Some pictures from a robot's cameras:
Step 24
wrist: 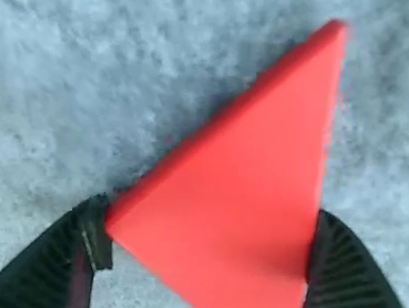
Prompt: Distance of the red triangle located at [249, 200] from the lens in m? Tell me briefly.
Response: The red triangle located at [249, 200] sits about 0.103 meters away.

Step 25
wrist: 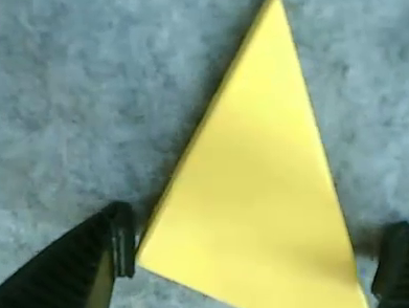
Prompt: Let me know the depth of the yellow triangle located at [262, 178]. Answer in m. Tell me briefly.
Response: The depth is 0.100 meters.

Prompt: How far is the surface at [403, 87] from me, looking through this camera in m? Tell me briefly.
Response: It's about 0.097 meters away.

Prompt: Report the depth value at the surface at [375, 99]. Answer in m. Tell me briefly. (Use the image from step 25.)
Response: It's roughly 0.098 meters from the lens.

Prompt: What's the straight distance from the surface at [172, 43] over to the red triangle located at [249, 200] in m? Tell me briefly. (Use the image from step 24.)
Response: Best guess: 0.037 meters.

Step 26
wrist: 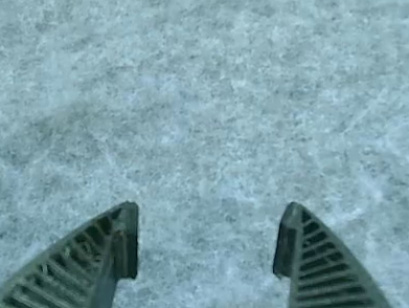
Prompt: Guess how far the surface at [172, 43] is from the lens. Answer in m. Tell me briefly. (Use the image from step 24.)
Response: 0.098 meters from the camera.

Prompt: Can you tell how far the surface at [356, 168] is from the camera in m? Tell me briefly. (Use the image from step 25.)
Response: Its depth is about 0.105 meters.

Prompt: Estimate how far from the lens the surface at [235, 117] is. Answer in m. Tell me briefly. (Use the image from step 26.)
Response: It's roughly 0.162 meters from the lens.

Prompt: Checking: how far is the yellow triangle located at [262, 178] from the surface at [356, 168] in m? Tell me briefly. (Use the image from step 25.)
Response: Roughly 0.021 meters.

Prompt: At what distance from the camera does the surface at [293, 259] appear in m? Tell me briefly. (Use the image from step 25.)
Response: About 0.109 meters from the camera.

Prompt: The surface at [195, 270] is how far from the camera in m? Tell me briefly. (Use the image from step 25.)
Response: Around 0.111 meters.

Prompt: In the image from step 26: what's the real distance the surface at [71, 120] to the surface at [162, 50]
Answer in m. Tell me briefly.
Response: Around 0.042 meters, point to point.

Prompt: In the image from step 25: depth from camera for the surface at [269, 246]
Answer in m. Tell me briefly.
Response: About 0.108 meters.

